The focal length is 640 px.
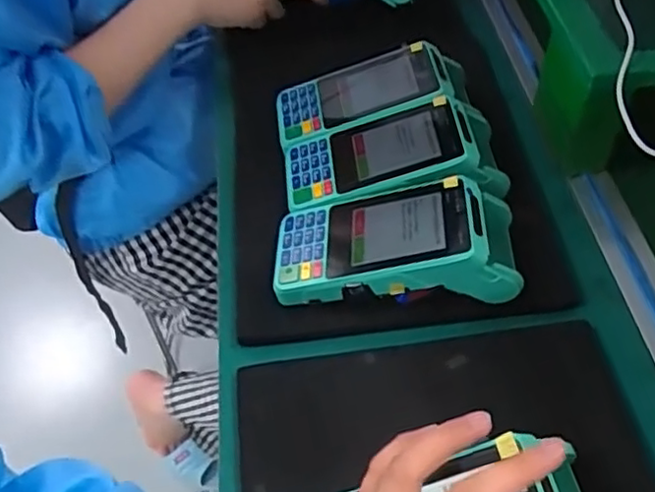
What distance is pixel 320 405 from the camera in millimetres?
417

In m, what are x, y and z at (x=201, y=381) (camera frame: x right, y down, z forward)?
(-0.189, 0.207, 1.012)

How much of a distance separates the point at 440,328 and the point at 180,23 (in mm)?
389

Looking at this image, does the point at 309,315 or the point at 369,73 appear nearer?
the point at 309,315

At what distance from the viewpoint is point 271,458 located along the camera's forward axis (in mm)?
401

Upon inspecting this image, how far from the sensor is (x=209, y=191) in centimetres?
73.9

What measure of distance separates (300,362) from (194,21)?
1.193ft

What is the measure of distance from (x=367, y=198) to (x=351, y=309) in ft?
0.272

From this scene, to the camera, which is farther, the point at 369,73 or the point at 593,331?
the point at 369,73

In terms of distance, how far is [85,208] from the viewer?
689 mm

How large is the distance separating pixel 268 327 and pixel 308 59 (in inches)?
13.54

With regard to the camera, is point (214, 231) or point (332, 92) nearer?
point (332, 92)

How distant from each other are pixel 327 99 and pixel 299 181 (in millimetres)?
108

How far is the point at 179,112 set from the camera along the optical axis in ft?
2.242

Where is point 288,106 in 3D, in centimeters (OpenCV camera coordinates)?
(-3.2, -11.9, 56.0)

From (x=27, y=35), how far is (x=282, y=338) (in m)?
0.301

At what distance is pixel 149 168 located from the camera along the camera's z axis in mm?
702

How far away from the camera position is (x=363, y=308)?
448 mm

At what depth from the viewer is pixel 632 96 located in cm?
46.6

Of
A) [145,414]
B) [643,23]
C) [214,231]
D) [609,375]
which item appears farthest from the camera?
[145,414]

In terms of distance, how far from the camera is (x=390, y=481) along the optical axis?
0.274 metres

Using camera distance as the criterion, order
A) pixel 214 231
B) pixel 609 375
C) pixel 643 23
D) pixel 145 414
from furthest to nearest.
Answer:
pixel 145 414 > pixel 214 231 > pixel 643 23 > pixel 609 375

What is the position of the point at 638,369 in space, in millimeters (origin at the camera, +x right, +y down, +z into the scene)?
(214, 85, 420)
